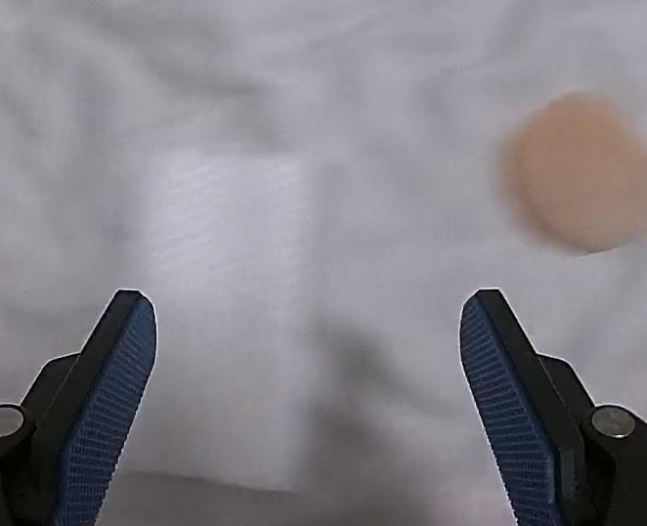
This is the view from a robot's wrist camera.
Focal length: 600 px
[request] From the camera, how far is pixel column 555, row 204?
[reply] Roughly 17.4 centimeters
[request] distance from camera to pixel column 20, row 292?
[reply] Roughly 17.0 centimeters
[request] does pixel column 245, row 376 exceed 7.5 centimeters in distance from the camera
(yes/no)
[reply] Yes
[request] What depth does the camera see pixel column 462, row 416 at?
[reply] Roughly 17.0 centimeters
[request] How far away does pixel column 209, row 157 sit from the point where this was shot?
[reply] Roughly 17.6 centimeters
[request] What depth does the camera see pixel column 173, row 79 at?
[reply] Roughly 17.8 centimeters
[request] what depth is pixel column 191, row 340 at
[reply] Roughly 17.3 centimeters
